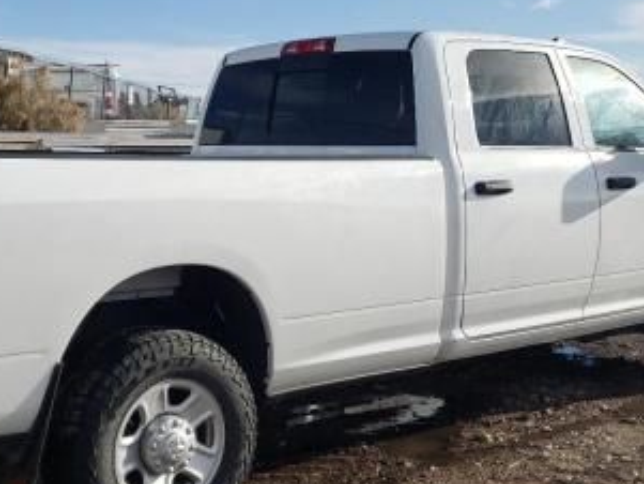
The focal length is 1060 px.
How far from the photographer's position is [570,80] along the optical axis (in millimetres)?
5616

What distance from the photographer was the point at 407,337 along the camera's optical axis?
15.2ft

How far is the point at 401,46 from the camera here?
504 cm

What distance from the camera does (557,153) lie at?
210 inches

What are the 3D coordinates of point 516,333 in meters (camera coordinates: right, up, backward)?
(0.94, -0.44, -5.19)

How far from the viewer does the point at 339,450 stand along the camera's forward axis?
5224mm

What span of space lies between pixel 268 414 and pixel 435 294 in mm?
1619

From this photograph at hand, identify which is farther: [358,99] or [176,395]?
[358,99]

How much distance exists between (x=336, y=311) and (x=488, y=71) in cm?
158

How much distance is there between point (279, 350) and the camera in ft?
13.7

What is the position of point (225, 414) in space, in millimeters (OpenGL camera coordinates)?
(-361, -645, -3934)

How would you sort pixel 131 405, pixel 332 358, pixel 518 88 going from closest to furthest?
pixel 131 405
pixel 332 358
pixel 518 88

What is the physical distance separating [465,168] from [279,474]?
1632mm

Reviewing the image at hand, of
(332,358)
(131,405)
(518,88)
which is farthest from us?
(518,88)

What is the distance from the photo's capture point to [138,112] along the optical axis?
25.6 m

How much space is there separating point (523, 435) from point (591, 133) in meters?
1.60

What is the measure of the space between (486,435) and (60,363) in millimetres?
2729

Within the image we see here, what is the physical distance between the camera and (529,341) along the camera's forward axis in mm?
5310

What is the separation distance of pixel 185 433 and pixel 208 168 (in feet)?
3.17

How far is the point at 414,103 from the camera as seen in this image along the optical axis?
4.92 metres

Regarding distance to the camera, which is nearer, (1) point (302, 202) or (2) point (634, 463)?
(1) point (302, 202)

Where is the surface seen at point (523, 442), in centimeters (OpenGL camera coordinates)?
(102, -102, -540)

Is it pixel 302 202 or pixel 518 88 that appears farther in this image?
pixel 518 88
